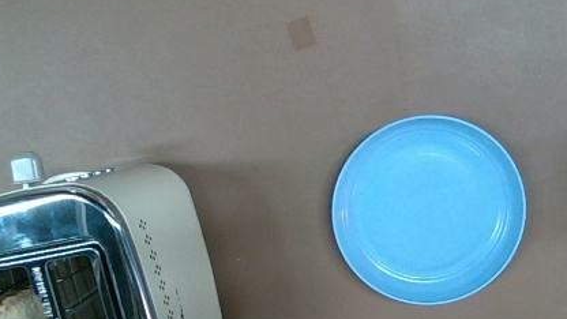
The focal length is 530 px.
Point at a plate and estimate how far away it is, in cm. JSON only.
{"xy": [428, 194], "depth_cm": 55.3}
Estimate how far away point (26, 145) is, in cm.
57.0
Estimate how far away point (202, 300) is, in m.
0.518
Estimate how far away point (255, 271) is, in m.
0.582
